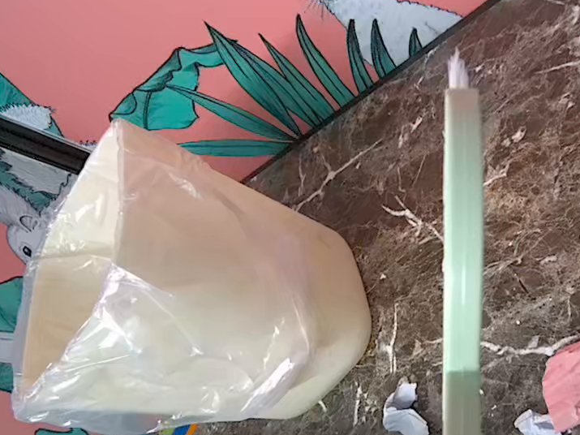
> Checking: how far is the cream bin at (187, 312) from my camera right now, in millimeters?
467 mm
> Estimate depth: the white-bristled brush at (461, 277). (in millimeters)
96 mm
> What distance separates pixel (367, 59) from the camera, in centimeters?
75.6 cm
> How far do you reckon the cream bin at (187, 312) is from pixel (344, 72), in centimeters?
43.5 cm
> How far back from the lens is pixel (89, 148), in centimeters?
102.7 cm
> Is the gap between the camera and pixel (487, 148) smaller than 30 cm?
Nope
